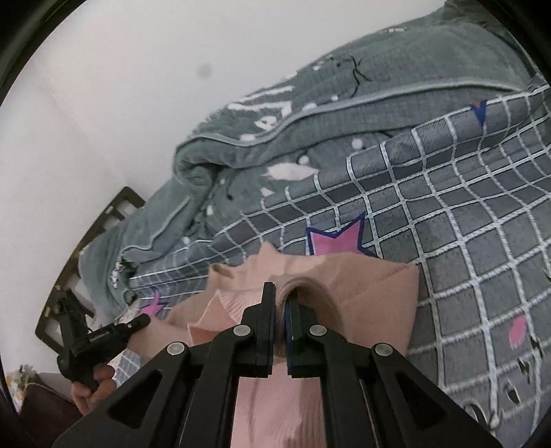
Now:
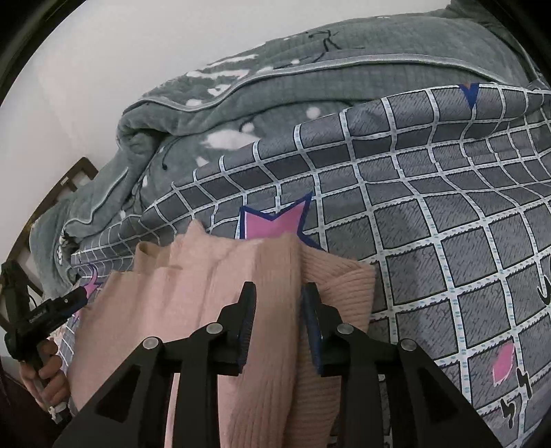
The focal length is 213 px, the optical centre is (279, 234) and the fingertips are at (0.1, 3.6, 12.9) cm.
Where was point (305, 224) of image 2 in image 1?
[363, 239]
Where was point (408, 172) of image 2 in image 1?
[438, 187]
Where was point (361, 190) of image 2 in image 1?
[403, 207]
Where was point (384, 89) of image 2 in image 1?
[411, 118]
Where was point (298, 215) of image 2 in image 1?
[356, 232]
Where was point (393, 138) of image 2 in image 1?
[424, 162]
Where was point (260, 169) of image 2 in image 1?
[321, 197]
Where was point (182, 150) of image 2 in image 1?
[244, 181]
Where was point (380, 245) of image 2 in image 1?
[421, 250]
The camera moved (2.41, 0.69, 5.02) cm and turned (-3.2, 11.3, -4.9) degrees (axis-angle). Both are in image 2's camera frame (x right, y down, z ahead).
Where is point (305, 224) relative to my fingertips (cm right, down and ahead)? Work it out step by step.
Same point in image 1: (363, 239)
Lens distortion: too large to triangulate
Estimated depth ≈ 18.4 cm
Right of the camera = (x - centre x) * depth / focal length = (305 - 279) * 18.4 / 213 = 2.2 cm
Down from the camera = (y - centre y) * depth / focal length = (224 - 234) * 18.4 / 213 = -0.9 cm
Offset = (right, down, depth) - fingertips = (2.2, -0.9, 18.4) - (0.1, 3.6, 12.9) = (2.1, -4.5, 5.5) cm
Would closing now pinch that exact spot? no
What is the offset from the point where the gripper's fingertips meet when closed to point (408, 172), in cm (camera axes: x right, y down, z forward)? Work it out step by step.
Same point in image 1: (438, 187)
Lens distortion: too large to triangulate
Estimated depth ≈ 16.3 cm
Right of the camera ≈ 11.8 cm
Down from the camera ≈ -5.7 cm
Offset = (right, down, depth) - fingertips = (11.8, -5.7, 16.3) - (0.1, 3.6, 12.9) = (11.7, -9.3, 3.4) cm
Would closing now pinch that exact spot? no
